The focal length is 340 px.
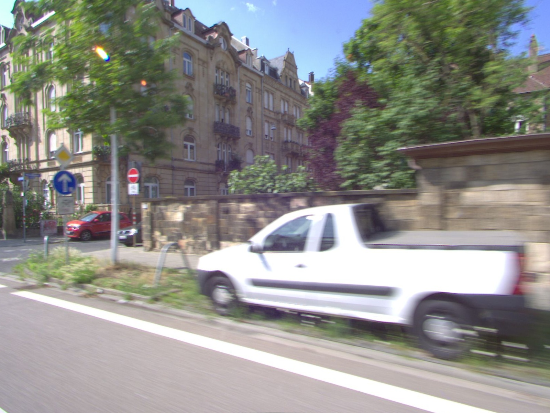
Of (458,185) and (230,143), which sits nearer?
(458,185)

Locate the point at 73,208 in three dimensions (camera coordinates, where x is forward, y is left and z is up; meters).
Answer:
(8.78, 5.26, -0.04)

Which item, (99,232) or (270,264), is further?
(99,232)

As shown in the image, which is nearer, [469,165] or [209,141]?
[469,165]

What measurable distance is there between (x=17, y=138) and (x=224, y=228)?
30.7 metres

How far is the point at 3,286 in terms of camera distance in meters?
7.01

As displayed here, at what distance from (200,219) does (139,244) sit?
6.70 m

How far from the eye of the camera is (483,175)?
6679 millimetres

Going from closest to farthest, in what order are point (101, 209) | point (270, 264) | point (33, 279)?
1. point (270, 264)
2. point (33, 279)
3. point (101, 209)

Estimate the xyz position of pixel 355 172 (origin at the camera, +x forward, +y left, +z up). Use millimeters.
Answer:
(10390, -2461, 983)

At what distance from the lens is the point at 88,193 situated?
24727 mm

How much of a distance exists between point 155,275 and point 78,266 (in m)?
1.58

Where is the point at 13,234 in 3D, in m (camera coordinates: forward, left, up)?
(18.84, 14.65, -1.49)

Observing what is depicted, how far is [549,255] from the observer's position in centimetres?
615

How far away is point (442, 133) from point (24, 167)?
34228 mm

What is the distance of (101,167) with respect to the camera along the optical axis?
2432 centimetres

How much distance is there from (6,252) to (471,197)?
1613 centimetres

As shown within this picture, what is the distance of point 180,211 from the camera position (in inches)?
442

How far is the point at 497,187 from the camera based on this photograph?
21.5 feet

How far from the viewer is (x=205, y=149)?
104 feet

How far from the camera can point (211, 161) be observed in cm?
3223

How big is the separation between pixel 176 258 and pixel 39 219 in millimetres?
15443

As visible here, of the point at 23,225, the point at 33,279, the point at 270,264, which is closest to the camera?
the point at 270,264
